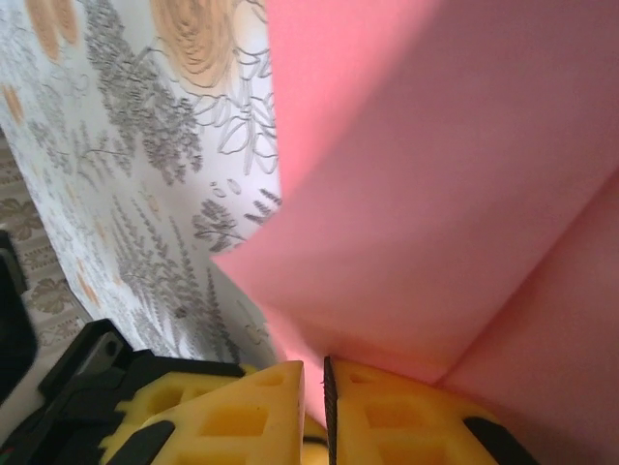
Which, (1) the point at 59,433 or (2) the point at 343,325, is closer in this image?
(2) the point at 343,325

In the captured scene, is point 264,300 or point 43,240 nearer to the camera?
point 264,300

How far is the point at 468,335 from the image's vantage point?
0.06m

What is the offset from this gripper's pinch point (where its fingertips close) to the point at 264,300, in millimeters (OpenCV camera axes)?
(-14, -17, 10)

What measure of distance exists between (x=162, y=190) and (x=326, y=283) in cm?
9.8

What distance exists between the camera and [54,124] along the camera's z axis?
0.25 meters

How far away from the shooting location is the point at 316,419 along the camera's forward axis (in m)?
0.12

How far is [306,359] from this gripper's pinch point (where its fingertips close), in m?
0.009

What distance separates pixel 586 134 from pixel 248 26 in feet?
0.22

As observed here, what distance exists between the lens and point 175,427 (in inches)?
2.40

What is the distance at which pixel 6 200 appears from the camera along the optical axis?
21.95 inches

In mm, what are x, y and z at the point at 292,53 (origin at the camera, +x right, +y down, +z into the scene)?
(-4, -34, 73)

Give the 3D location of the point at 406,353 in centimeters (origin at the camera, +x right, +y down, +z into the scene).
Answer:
(1.9, 2.4, 7.4)

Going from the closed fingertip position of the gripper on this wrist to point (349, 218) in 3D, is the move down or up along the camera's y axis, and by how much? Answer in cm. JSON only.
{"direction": "up", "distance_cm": 3.8}

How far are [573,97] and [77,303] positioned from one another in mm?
674

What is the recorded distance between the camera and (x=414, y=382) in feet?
0.25

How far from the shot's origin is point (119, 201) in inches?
7.97

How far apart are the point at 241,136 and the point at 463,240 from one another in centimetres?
6.4

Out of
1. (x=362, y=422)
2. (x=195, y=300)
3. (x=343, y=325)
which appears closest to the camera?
(x=362, y=422)

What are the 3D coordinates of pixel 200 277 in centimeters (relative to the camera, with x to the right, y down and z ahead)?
(-4.6, 1.9, 15.5)

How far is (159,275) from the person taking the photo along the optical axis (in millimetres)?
198

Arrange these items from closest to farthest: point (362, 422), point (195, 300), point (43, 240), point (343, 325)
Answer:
1. point (362, 422)
2. point (343, 325)
3. point (195, 300)
4. point (43, 240)

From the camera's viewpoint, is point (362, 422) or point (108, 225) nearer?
point (362, 422)

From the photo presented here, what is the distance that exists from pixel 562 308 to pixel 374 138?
1.46 inches

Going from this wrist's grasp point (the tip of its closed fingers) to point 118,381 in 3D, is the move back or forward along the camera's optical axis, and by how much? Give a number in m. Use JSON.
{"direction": "forward", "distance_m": 0.032}

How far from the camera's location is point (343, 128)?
0.219 feet
